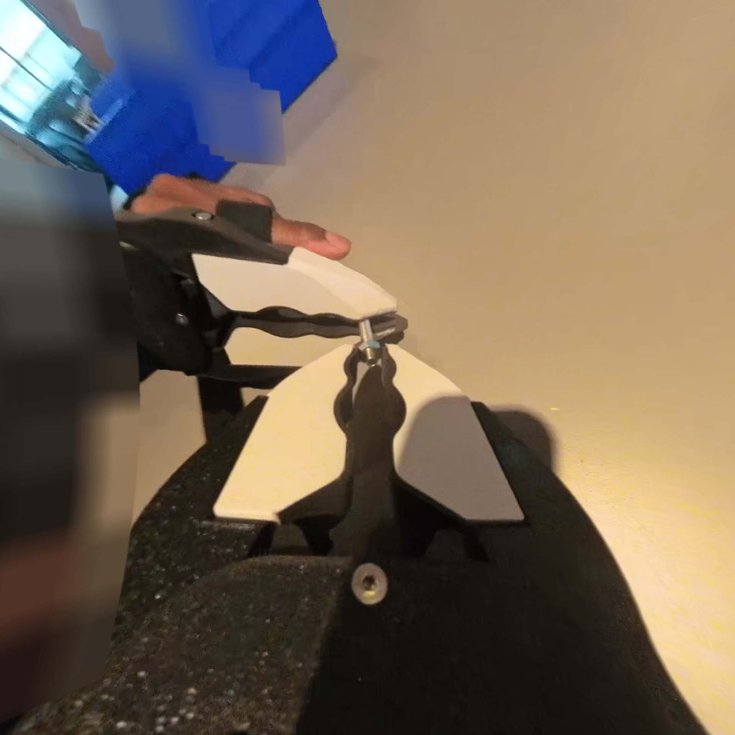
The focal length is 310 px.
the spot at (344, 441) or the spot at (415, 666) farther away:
the spot at (344, 441)
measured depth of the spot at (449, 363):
16.0 cm
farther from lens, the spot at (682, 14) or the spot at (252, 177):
the spot at (252, 177)
